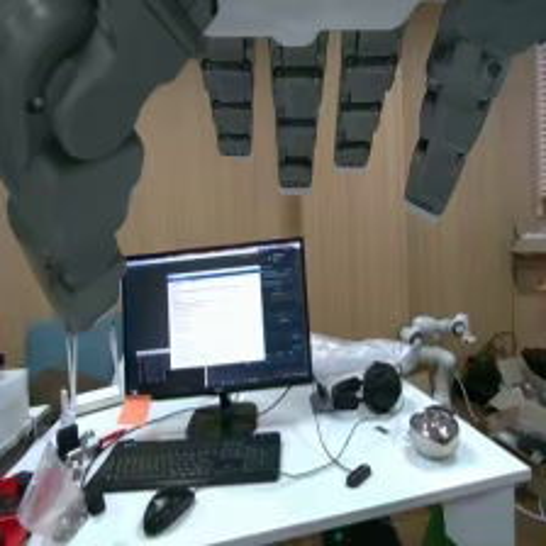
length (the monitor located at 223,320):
530mm.
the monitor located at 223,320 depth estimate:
973mm.
